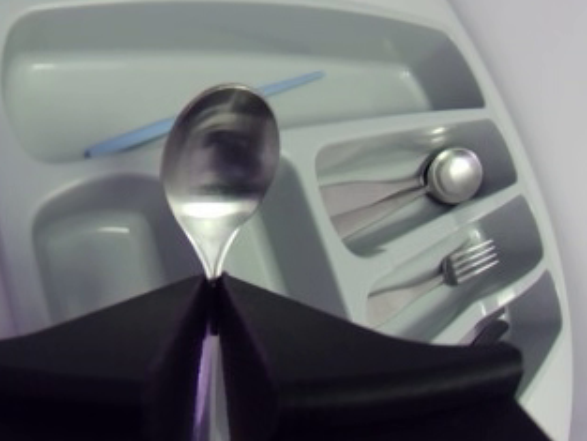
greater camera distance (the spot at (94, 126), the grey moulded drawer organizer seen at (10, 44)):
spot at (94, 126)
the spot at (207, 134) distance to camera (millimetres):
104
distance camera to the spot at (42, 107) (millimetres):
158
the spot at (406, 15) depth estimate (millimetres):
288
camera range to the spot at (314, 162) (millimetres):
185
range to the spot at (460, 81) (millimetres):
335
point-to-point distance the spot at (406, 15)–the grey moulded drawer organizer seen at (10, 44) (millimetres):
267
